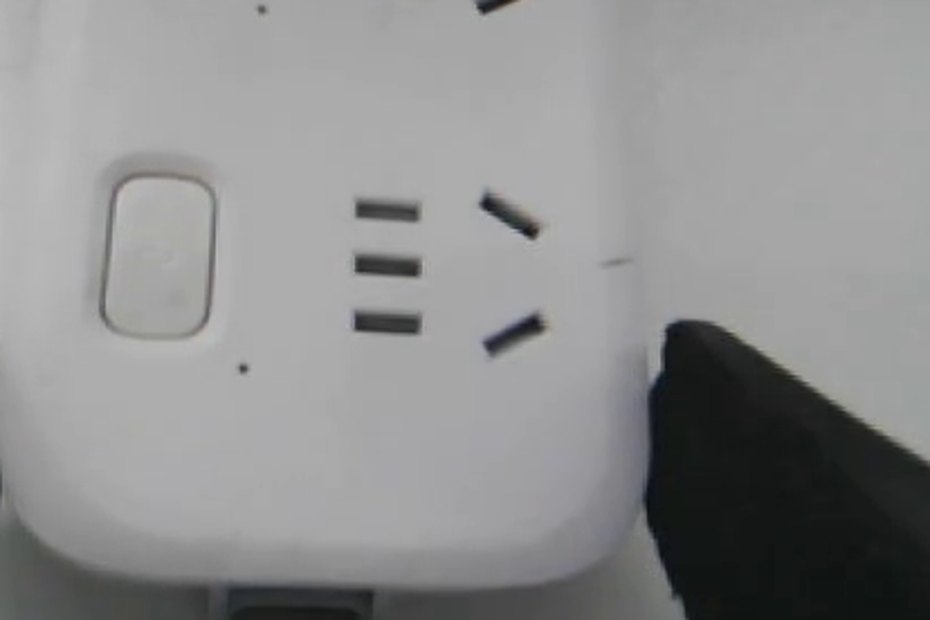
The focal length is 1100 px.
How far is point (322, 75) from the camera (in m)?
0.126
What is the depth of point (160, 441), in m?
0.109
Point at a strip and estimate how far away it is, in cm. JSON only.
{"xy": [326, 430], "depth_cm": 11.1}
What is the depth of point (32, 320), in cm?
11.1
